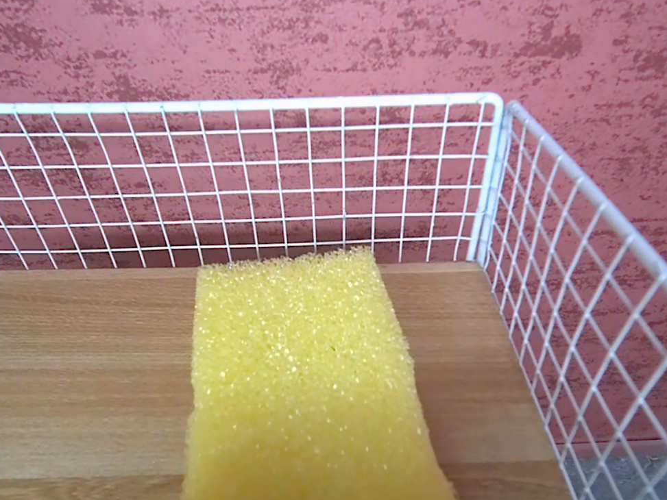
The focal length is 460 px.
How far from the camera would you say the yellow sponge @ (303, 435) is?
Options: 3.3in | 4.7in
4.7in
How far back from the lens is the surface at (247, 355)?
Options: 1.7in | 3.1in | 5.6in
5.6in
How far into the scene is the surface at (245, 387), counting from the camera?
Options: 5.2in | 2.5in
5.2in
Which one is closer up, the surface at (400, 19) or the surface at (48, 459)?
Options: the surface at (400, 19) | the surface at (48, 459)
the surface at (48, 459)
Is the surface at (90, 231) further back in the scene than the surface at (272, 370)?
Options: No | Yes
Yes
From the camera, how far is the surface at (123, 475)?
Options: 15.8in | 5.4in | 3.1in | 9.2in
5.4in
